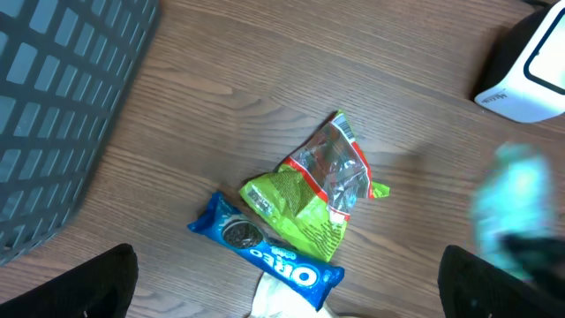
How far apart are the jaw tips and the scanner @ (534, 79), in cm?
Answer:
39.8
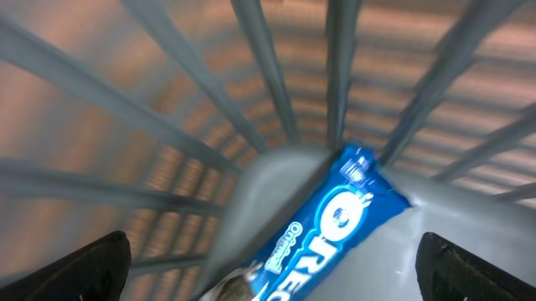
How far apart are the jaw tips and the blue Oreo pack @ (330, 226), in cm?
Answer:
7.5
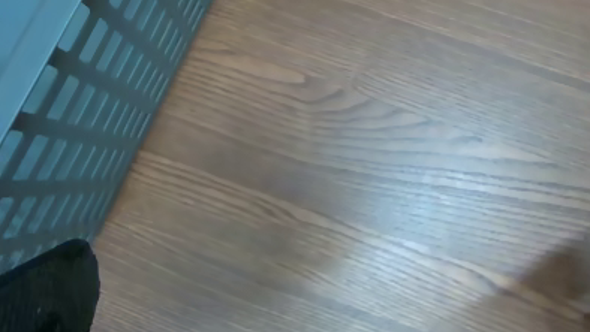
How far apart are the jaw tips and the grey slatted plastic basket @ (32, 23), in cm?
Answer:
19.3
